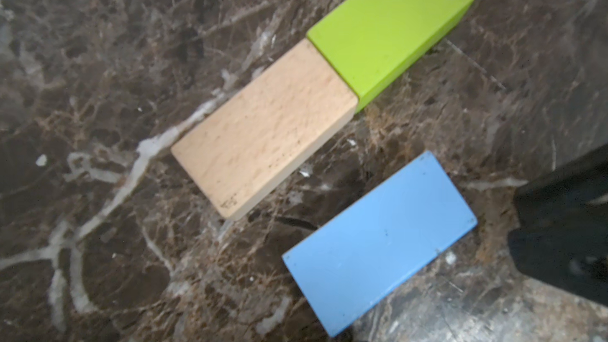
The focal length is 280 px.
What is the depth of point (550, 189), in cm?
8.9
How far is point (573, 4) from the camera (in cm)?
12.4
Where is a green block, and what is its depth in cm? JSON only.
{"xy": [407, 7], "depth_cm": 10.2}
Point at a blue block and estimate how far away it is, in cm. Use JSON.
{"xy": [368, 250], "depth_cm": 9.0}
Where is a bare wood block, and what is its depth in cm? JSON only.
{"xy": [265, 131], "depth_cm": 9.4}
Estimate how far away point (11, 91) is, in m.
0.11
